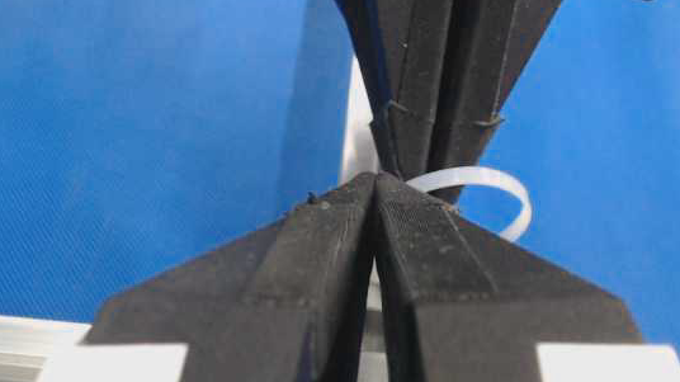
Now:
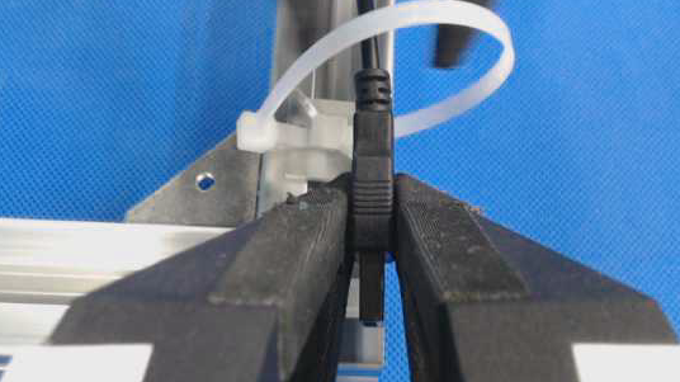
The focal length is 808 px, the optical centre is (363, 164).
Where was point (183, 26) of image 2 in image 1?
[256, 184]
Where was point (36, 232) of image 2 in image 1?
hidden
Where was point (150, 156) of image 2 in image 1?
hidden
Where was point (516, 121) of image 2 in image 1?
hidden
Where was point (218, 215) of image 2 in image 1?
hidden
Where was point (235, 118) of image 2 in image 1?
hidden
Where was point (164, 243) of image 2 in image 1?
hidden
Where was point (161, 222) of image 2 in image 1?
hidden
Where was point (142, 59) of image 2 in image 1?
[222, 209]
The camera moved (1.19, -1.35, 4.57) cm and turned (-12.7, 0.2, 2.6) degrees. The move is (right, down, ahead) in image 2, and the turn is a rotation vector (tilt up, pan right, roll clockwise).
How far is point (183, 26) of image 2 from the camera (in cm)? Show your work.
In image 1: (256, 184)
Lens distortion: small
With the camera's turn undone = (256, 184) rotated by (12.7, -0.2, -2.6) degrees = (248, 8)
Parallax in x = 248 - 183 = 65 px
Pixels from centre = 248 - 363 = -115 px
Depth = (focal length * move right - pixels from centre * move ahead) / parallax = (808 * 1.19 - (-115) * 4.57) / 65 = (961.52 - (-525.55)) / 65 = 1487.07 / 65 = 22.9 cm
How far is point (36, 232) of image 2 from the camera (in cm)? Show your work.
In image 1: hidden, so can't triangulate
Depth ~ 16.7 cm
